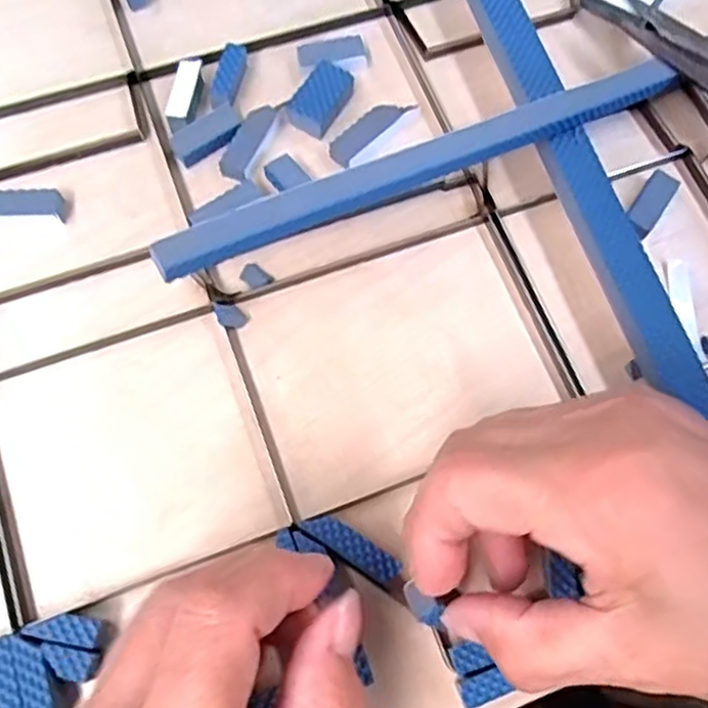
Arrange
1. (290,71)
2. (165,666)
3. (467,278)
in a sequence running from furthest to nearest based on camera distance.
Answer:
(290,71), (467,278), (165,666)

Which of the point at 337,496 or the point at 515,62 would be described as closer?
the point at 337,496

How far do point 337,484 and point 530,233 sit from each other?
12.8 cm

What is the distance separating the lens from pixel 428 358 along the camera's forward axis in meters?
0.266

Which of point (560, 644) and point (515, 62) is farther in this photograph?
point (515, 62)

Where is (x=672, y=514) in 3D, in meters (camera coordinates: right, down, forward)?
(0.072, 0.036, 0.160)

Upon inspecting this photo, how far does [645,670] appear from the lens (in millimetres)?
173

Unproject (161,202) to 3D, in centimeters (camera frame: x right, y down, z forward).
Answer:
(-7.7, -6.1, 28.5)

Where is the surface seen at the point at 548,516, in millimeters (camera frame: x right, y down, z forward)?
(46, 38, 168)

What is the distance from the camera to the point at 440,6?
32.4 cm

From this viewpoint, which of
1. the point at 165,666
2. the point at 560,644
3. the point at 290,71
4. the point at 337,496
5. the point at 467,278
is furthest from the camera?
the point at 290,71

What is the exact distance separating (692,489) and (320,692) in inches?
3.98

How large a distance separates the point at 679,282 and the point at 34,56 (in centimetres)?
28.9

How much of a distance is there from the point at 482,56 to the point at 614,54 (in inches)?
2.39

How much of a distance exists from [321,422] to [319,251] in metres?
0.071

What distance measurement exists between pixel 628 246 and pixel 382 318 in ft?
0.317

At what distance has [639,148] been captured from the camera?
1.005 ft

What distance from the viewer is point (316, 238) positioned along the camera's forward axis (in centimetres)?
28.8

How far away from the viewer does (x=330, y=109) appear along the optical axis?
0.966 feet

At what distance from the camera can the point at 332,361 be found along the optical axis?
0.264 meters

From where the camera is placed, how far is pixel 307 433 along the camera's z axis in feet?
0.841

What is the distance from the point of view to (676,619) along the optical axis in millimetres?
163

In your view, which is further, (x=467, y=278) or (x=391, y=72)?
(x=391, y=72)
